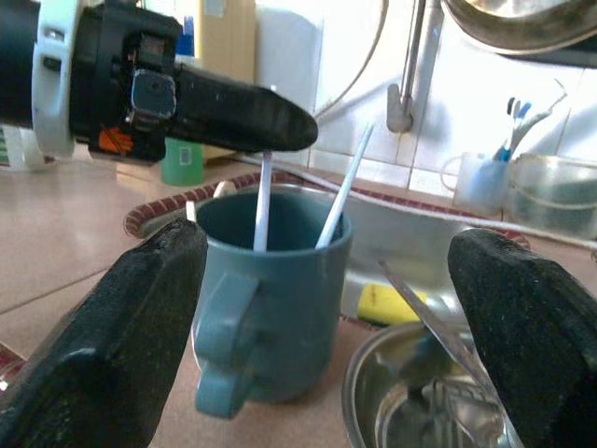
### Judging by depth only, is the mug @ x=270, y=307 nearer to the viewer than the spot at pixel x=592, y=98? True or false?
true

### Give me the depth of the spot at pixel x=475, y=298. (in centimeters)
approximately 8.7 cm

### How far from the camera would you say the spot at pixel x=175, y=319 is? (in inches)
approximately 3.0 in

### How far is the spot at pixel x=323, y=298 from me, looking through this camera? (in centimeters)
approximately 17.1 cm

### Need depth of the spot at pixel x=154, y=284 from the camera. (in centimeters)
approximately 6.6 cm

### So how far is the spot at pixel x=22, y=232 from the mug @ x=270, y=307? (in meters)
approximately 0.325 m

